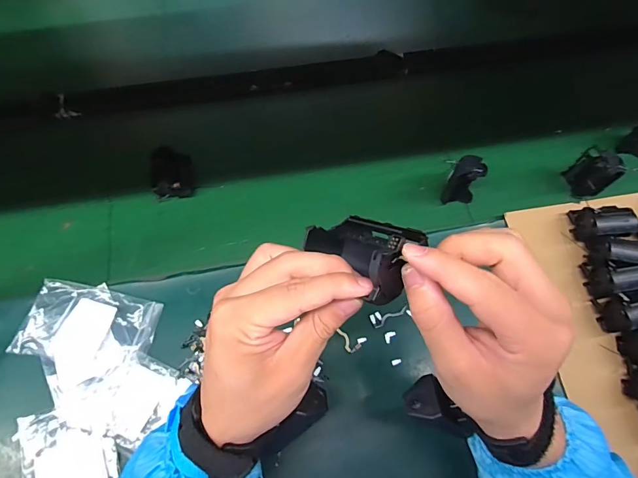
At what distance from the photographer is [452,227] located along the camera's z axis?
53.8 centimetres

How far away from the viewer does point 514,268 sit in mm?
211

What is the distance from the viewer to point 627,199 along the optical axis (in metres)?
0.522

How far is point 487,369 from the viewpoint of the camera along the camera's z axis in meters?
0.213

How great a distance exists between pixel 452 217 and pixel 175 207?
39.7 cm

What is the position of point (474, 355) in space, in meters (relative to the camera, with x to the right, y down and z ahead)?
(0.089, 0.066, 0.217)

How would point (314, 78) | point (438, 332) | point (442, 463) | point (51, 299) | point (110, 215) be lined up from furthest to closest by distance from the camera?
1. point (314, 78)
2. point (110, 215)
3. point (51, 299)
4. point (442, 463)
5. point (438, 332)

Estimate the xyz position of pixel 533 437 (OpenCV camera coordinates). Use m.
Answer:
(0.139, 0.129, 0.245)

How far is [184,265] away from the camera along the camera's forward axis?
20.98 inches

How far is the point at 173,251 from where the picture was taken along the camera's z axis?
0.540 metres

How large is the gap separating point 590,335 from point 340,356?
0.314 m

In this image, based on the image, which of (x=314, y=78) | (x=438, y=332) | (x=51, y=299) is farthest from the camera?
(x=314, y=78)

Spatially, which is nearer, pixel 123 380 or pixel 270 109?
pixel 123 380

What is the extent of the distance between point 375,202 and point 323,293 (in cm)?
36.2

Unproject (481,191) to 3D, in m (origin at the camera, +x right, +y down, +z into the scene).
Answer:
(0.239, -0.070, 0.559)

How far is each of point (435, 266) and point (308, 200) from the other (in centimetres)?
37.4

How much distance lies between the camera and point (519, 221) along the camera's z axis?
1.715ft

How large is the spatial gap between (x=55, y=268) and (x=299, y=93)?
1.634 feet

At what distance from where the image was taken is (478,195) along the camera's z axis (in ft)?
1.829

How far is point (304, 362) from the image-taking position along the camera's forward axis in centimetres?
23.5

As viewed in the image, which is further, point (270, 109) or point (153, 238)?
point (270, 109)

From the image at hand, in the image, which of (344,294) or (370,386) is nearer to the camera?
(344,294)

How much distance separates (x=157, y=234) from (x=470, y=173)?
43.3 cm
